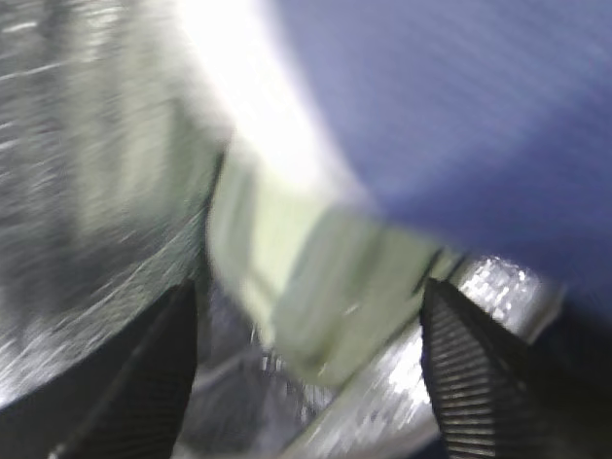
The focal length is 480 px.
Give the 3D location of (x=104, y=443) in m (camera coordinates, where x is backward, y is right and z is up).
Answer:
(-0.070, -0.029, -0.030)

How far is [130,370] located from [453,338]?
61mm

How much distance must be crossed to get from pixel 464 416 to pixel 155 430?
59mm

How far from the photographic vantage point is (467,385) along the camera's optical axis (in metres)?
0.091

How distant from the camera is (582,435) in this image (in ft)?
0.200

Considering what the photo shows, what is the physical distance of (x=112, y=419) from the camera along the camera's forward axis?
73mm

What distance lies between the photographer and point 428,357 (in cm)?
11.4

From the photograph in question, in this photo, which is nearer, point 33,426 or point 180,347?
point 33,426

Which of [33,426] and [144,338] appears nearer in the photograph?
[33,426]

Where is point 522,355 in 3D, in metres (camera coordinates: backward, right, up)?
(-0.084, 0.038, -0.022)

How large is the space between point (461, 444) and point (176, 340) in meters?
0.061

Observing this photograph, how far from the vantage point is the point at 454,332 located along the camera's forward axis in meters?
0.096

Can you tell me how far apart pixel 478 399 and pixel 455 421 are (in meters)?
0.015

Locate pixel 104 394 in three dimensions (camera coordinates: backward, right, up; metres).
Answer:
(-0.073, -0.030, -0.025)

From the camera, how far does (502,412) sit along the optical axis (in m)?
0.076

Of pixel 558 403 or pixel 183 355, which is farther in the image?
pixel 183 355

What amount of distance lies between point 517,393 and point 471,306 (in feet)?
0.098

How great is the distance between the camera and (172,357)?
10.2cm

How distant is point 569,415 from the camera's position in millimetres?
66

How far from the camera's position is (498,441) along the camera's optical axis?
77 mm
